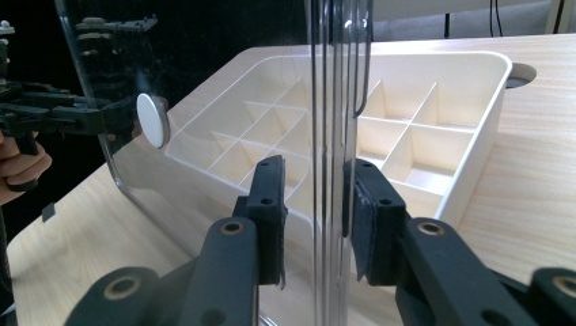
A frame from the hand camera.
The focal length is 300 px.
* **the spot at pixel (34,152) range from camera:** 29.2 cm
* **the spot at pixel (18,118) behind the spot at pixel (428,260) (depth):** 19.8 cm
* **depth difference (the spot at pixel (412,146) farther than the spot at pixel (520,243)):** 6.3 cm
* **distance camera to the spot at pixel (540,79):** 29.9 cm
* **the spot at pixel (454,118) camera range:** 29.2 cm
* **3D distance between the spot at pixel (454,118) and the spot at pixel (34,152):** 41.9 cm
